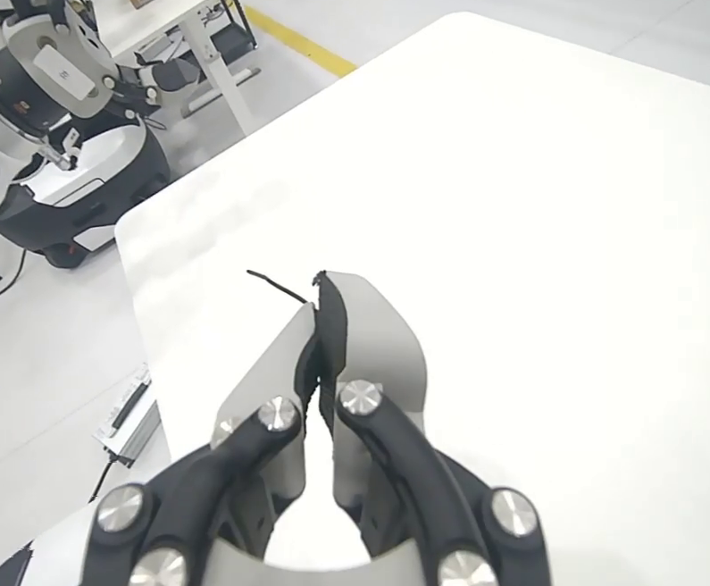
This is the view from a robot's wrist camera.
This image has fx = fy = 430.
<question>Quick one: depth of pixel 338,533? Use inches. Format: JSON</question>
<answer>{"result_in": 10.3}</answer>
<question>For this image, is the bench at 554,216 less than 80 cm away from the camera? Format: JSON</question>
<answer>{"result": true}</answer>
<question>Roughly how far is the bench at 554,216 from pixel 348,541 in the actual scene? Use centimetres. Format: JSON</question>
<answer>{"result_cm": 30.7}</answer>
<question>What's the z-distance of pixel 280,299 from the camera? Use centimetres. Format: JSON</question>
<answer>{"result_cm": 38.7}</answer>
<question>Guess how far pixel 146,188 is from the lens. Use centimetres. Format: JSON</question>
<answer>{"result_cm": 156.6}</answer>
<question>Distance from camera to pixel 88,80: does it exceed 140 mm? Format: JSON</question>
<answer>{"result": true}</answer>
